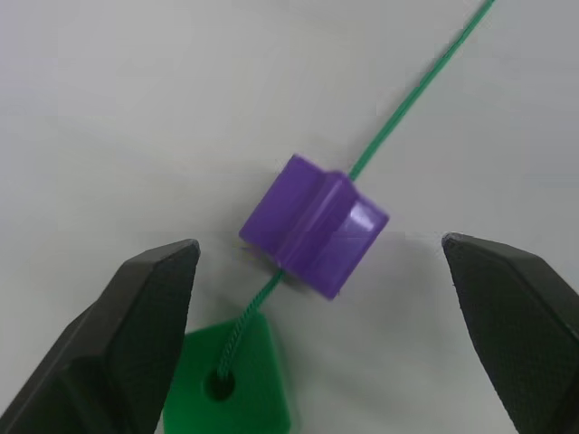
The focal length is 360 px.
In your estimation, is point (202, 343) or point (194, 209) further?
point (194, 209)

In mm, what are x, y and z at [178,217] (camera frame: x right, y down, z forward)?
(-37, 0, 120)

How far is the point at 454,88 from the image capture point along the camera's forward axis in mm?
122

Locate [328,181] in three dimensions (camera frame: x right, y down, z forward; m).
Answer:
(0.010, -0.008, 0.087)

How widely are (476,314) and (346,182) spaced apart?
4.3 centimetres

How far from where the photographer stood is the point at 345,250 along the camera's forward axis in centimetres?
8.7

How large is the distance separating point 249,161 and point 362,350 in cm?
7.0

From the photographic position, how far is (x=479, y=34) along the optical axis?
12.5 cm

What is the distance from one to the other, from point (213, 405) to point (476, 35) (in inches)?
5.66

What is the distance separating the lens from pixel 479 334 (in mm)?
81

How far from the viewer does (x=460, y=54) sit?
0.407 ft

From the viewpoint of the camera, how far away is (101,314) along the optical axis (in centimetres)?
6.2

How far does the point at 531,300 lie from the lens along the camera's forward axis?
0.065 metres

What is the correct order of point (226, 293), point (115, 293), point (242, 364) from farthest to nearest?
point (226, 293)
point (242, 364)
point (115, 293)

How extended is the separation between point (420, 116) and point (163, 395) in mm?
111

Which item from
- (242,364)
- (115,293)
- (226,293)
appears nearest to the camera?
(115,293)

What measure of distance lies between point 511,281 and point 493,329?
12 mm

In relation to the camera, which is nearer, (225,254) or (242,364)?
(242,364)

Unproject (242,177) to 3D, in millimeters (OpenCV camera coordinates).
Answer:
(-15, -13, 121)

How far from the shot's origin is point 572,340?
0.186ft

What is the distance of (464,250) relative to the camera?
3.46 inches

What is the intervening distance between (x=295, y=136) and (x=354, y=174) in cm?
2.4
